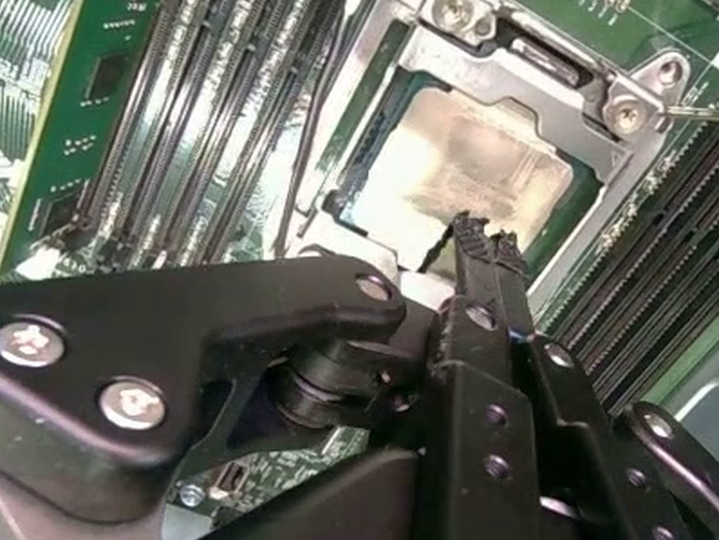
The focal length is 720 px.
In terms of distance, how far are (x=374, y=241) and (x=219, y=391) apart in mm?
89

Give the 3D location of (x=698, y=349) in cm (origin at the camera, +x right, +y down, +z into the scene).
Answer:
(9.7, 2.3, 19.6)

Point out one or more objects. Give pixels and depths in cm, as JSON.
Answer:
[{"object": "cpu", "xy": [472, 172], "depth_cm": 16.8}]

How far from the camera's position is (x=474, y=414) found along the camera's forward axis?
0.291 feet

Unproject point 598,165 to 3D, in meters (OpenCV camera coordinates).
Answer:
(0.056, -0.025, 0.166)

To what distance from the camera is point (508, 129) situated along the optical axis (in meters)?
0.16

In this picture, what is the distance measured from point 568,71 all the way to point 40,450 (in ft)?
0.44

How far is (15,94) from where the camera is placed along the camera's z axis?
173 mm

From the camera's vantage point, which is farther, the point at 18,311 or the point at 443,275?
the point at 443,275

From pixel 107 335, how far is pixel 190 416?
1.3 centimetres

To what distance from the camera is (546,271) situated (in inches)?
7.21

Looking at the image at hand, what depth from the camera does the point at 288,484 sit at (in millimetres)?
229

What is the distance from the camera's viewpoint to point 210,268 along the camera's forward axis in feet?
0.32

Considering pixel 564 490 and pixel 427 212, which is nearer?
pixel 564 490

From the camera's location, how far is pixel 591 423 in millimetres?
102

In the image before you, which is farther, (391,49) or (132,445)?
(391,49)

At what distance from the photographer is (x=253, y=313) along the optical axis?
93 millimetres

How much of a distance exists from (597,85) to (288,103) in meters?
0.07
